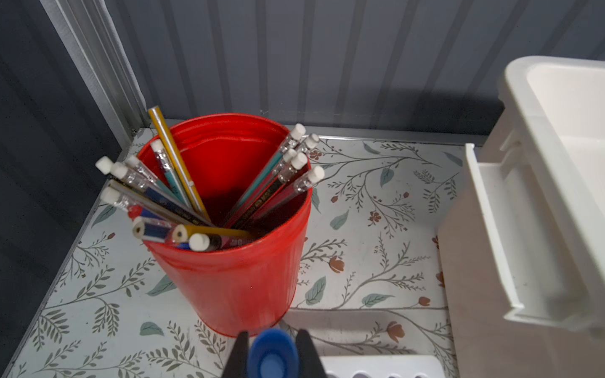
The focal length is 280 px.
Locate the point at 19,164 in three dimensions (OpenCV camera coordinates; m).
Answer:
(-0.287, -0.023, 0.255)

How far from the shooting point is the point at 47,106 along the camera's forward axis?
28.4cm

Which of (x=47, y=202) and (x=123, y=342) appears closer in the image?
(x=123, y=342)

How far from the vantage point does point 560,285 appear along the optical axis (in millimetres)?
140

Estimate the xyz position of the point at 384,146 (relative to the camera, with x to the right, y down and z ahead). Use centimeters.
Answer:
(11.0, -5.6, 40.4)

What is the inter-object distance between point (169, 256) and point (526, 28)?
0.432 m

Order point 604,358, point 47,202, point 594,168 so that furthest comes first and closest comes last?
point 47,202
point 594,168
point 604,358

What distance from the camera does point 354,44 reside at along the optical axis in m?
0.358

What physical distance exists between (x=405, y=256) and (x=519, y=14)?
0.916ft

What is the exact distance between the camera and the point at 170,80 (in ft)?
1.287

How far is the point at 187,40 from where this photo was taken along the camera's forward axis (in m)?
0.349

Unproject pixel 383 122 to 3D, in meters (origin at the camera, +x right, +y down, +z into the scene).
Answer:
(0.120, -0.096, 0.449)

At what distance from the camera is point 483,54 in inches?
14.60

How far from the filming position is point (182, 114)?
1.431 ft

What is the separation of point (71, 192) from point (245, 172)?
0.262 m

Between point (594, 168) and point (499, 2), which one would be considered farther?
point (499, 2)

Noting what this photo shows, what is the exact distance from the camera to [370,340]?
0.259 m

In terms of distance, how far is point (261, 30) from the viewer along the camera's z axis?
1.124 feet

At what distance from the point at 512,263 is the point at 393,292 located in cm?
14.8

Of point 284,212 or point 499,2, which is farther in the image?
point 499,2

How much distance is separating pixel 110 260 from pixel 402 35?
408 mm

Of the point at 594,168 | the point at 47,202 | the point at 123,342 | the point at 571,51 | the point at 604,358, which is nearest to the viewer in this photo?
the point at 604,358

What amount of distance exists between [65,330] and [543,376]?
347 mm
